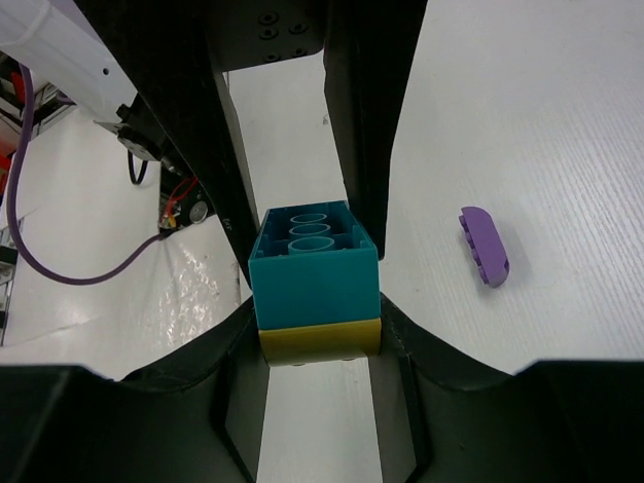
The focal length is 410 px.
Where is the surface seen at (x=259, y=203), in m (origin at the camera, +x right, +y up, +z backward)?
(-0.074, 0.045, -0.484)

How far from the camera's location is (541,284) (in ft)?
1.024

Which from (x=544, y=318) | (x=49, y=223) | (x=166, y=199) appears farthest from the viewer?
(x=49, y=223)

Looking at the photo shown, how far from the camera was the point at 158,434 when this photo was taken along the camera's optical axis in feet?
0.174

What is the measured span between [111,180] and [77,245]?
4.63 inches

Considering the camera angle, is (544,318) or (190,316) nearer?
(544,318)

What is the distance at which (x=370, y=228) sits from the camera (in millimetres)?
127

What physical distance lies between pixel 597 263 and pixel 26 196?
3.092 ft

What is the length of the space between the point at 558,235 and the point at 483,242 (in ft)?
0.205

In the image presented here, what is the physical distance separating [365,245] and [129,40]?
0.225 ft

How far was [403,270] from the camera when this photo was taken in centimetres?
36.8

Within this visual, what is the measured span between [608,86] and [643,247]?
0.466 feet

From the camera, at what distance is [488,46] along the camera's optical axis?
0.405m

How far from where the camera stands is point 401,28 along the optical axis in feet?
0.305

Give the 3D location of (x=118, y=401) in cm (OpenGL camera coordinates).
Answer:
(-2.2, -1.8, -4.4)

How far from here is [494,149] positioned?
36.6 cm

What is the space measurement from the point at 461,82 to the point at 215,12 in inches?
13.89

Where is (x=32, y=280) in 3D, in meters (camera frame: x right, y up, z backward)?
(-0.492, -0.066, -0.678)

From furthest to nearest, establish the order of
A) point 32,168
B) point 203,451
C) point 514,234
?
point 32,168 → point 514,234 → point 203,451

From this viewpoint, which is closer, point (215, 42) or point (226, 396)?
point (226, 396)

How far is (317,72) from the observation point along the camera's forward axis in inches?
20.10

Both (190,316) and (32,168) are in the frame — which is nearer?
(190,316)

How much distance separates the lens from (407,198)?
391mm
